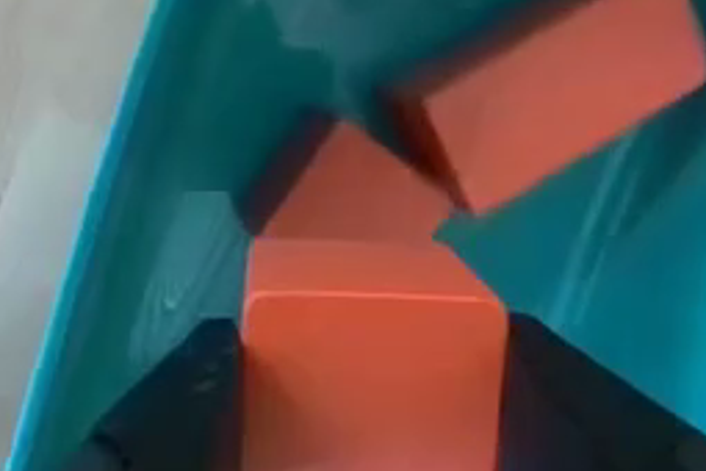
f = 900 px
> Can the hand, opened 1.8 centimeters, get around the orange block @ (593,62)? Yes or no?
no
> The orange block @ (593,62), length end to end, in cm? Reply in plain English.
The longest side of the orange block @ (593,62) is approximately 6 centimeters.
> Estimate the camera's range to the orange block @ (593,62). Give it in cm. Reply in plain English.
Measured from the camera, the orange block @ (593,62) is 18 centimeters away.
